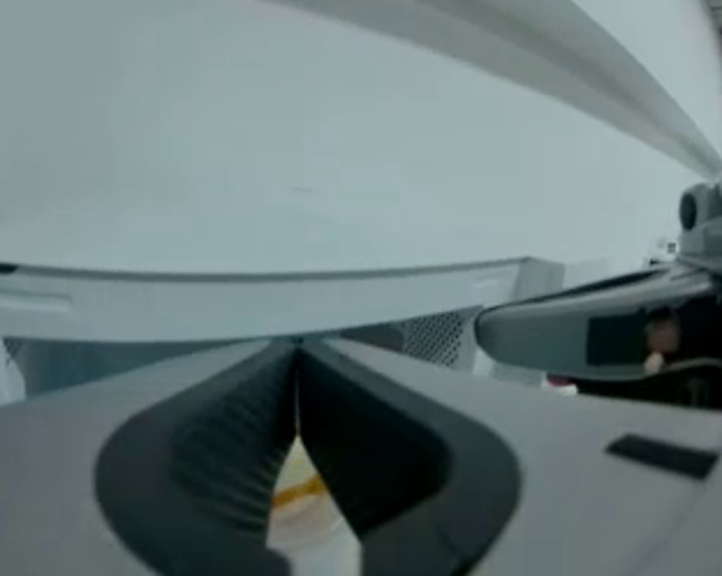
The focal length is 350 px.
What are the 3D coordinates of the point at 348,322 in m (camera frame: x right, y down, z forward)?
(-0.007, 0.019, 0.192)

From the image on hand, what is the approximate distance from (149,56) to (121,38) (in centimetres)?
4.7

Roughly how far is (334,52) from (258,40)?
13.1cm

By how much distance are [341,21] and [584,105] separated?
0.862 meters

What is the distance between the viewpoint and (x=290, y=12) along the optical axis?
1.343 ft

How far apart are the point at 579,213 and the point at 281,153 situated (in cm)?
94.0

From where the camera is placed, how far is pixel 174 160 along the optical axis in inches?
15.78

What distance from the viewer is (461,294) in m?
0.236

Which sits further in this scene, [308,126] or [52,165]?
[308,126]

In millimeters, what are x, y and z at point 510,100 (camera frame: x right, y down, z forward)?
(364, -408, 712)

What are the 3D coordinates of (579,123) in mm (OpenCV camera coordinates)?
(675, -439, 903)

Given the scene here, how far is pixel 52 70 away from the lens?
27.5 centimetres

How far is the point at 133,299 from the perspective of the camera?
0.129 m

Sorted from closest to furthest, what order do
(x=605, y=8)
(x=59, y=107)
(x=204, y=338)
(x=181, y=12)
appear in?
(x=204, y=338) → (x=59, y=107) → (x=181, y=12) → (x=605, y=8)

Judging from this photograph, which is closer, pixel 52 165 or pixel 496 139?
pixel 52 165

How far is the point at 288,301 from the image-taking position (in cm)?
16.9

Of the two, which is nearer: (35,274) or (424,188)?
(35,274)

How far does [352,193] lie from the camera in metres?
0.559

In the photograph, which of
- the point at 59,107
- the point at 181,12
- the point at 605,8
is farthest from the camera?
the point at 605,8

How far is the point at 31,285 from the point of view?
0.105 metres

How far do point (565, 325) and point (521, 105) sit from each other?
810 mm

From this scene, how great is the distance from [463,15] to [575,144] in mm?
543

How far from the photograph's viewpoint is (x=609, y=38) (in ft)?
2.195
